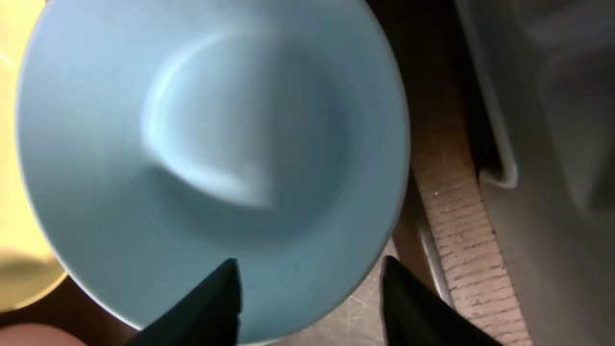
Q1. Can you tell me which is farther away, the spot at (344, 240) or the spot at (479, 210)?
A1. the spot at (479, 210)

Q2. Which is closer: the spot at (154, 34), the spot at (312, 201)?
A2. the spot at (154, 34)

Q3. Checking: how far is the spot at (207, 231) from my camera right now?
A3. about 5.2 in

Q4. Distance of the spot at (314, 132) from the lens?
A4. about 5.0 in

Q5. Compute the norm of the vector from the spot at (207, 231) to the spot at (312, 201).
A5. about 1.8 in

